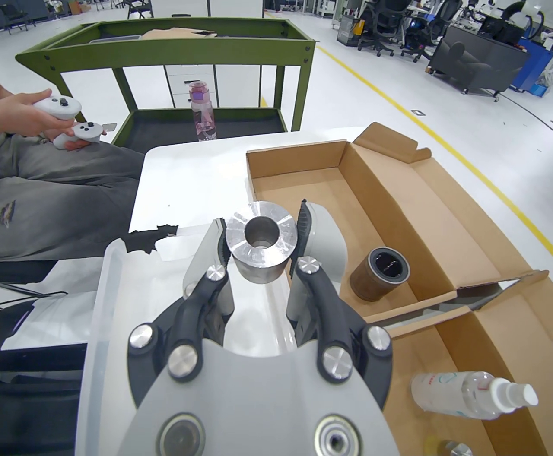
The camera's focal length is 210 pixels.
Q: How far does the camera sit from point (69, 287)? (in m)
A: 0.87 m
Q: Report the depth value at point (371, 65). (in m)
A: 2.82 m
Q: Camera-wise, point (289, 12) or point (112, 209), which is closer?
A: point (112, 209)
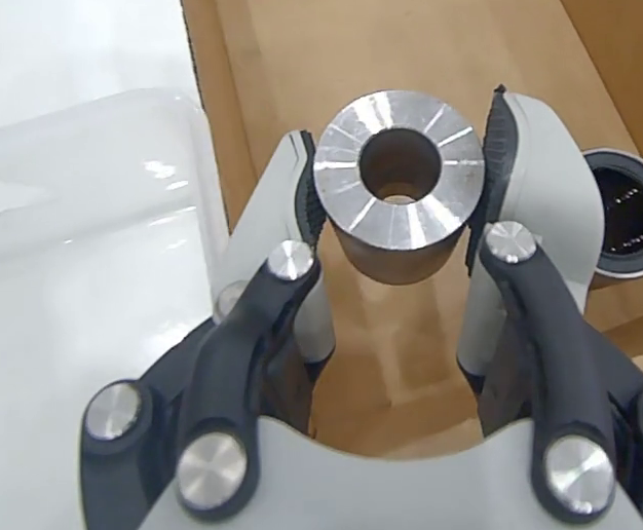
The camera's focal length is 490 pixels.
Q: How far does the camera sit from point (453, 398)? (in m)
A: 0.22 m
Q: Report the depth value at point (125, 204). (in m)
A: 0.25 m
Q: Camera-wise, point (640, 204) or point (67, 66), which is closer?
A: point (640, 204)
